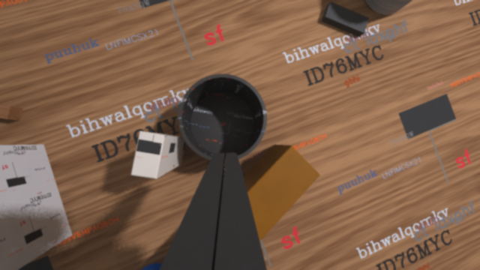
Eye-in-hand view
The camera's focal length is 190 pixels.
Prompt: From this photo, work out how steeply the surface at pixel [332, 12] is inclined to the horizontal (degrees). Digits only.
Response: 0

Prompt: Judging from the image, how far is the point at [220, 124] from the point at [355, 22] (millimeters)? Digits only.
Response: 247

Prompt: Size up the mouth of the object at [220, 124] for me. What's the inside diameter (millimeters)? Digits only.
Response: 86

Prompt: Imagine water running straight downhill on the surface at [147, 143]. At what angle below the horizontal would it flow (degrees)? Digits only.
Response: 0

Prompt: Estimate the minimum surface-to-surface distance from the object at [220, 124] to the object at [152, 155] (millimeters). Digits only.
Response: 6

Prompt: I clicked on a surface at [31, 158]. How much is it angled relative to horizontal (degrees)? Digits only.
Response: 90

